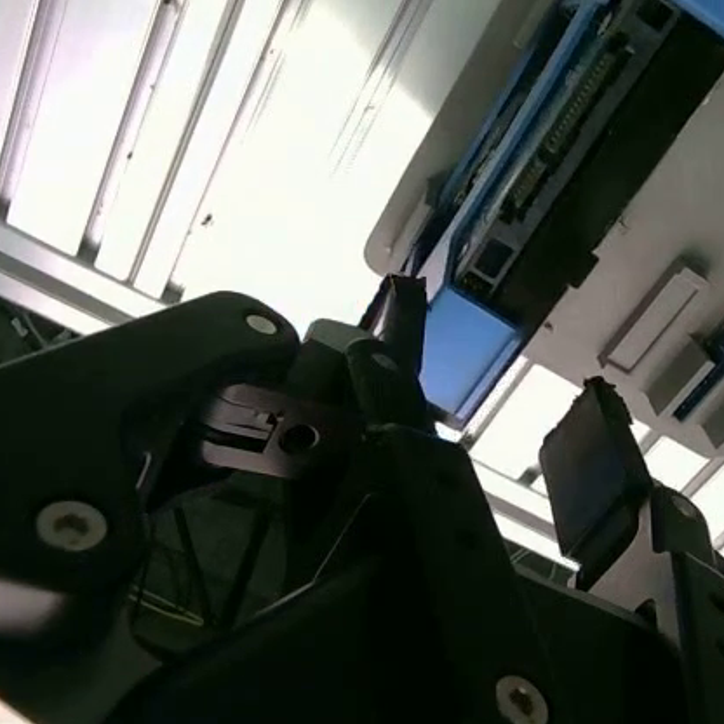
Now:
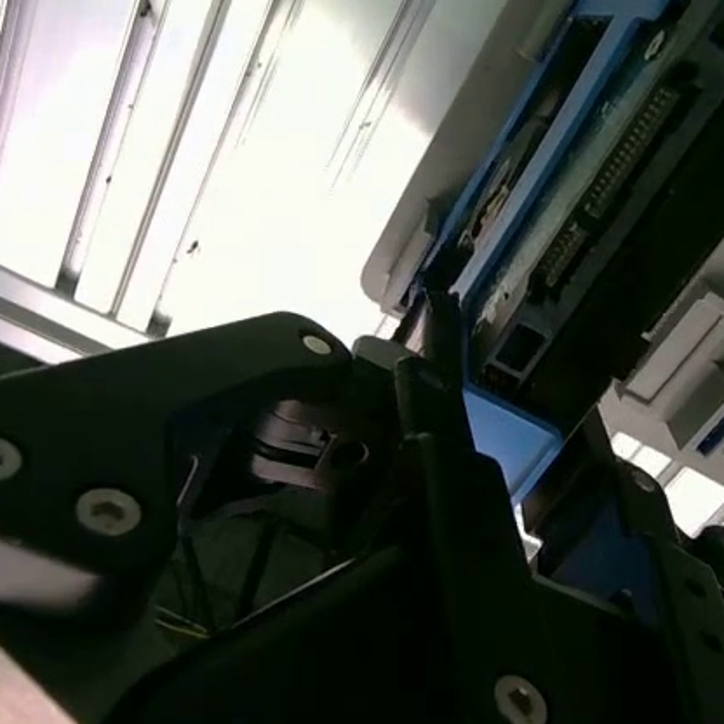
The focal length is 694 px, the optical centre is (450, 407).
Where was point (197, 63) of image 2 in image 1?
[216, 48]
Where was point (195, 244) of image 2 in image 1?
[209, 217]
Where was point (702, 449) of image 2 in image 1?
[677, 416]
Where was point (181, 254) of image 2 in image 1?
[196, 226]
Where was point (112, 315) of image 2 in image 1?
[129, 283]
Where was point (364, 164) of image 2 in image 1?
[368, 145]
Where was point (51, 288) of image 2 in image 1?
[73, 256]
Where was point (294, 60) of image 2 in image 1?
[306, 46]
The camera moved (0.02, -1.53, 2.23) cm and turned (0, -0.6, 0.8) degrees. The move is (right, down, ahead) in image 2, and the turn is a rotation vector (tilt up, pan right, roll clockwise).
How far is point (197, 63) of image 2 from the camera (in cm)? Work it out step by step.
Match in image 1: (216, 48)
Lens distortion: small
Without the rotation = (216, 48) rotated by (0, 0.6, -0.8) degrees = (219, 52)
Shift in x = 219 - 197 = 22 px
Pixels from centre = 219 - 450 = -231 px
Depth = (focal length * move right - pixels from centre * move ahead) / shift = (694 * 0.02 - (-231) * 2.23) / 22 = (13.88 - (-515.13)) / 22 = 529.01 / 22 = 24.0 cm
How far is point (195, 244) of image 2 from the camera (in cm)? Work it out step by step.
Match in image 1: (209, 217)
Lens distortion: small
Without the rotation = (209, 217) rotated by (0, 0.6, -0.8) degrees = (214, 221)
Shift in y = 221 - 244 = -23 px
Pixels from centre = 221 - 407 = -186 px
Depth = (focal length * move down - pixels from centre * move ahead) / shift = (694 * (-1.53) - (-186) * 2.23) / (-23) = (-1061.82 - (-414.78)) / (-23) = -647.04 / (-23) = 28.1 cm
